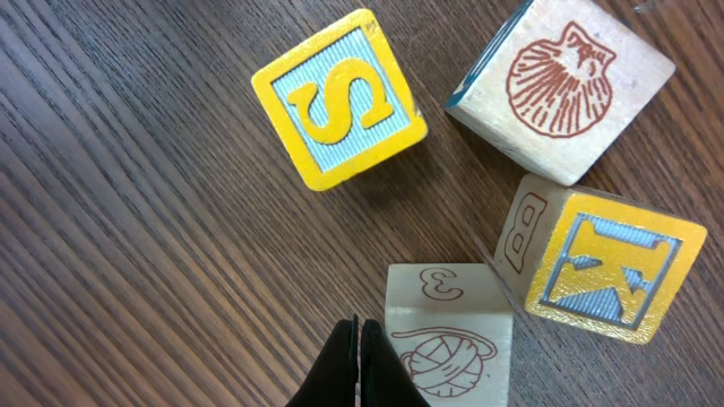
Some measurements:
<question>I'd like to know the distance between the letter block near (605,266) and the number-three block near (447,321). Report lengths in millimetres. Roughly is fine. Say it as you would aloud.</question>
<answer>Thirty-seven millimetres.</answer>
<question>i need the depth for the point at (34,209)
Report lengths in millimetres. Roughly is fine. Say it as you would aloud.</question>
<answer>One hundred twenty-nine millimetres.</answer>
<question>I want to know how far the number-three block near (447,321) is from the camera. Report lengths in millimetres. Roughly is fine. Say it as you would aloud.</question>
<answer>Eighty-eight millimetres.</answer>
<question>Depth reading at the letter block near (605,266)? Report lengths in millimetres. Roughly is fine. Say it as you would aloud.</question>
<answer>Seventy-nine millimetres.</answer>
<question>Out of the point at (85,77) and the point at (299,117), which one is the farther away?</question>
<answer>The point at (85,77).</answer>
<question>Give me the range from the camera to the point at (384,386). Report lengths in millimetres. Roughly is fine. Say it as you would aloud.</question>
<answer>Sixty-one millimetres.</answer>
